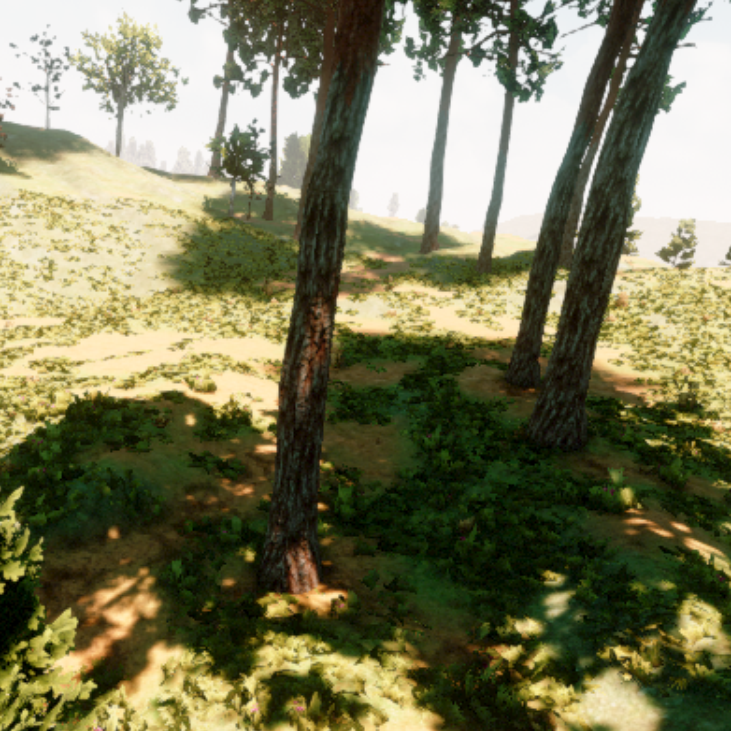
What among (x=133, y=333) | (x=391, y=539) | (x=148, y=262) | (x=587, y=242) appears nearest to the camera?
(x=391, y=539)

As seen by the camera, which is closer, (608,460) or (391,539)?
(391,539)

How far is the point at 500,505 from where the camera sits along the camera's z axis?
970 centimetres

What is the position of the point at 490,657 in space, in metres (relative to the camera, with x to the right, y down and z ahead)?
(1.29, 3.08, 6.27)

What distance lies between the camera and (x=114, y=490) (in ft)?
29.5

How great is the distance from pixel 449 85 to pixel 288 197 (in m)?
18.3

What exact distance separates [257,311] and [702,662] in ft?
66.8

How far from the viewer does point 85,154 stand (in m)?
44.1

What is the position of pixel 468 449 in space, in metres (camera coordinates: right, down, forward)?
(2.00, 1.73, 12.22)

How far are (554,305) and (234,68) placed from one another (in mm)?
30398

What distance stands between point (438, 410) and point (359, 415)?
2.05m

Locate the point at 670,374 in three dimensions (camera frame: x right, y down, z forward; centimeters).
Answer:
(909, 37, 1928)

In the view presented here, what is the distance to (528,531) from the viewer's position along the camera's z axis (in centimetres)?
864

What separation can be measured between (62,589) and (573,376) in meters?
9.36

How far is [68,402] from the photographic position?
12.6 m

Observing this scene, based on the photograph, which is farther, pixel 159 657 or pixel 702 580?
pixel 702 580

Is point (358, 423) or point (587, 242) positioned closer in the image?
point (587, 242)

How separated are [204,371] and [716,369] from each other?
15.2 meters

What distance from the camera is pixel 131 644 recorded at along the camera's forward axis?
6356mm

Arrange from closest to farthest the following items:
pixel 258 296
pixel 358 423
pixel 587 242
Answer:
pixel 587 242 < pixel 358 423 < pixel 258 296

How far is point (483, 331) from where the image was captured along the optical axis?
75.7ft

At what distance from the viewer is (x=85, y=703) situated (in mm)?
5550

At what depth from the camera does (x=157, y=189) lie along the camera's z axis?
4121 cm
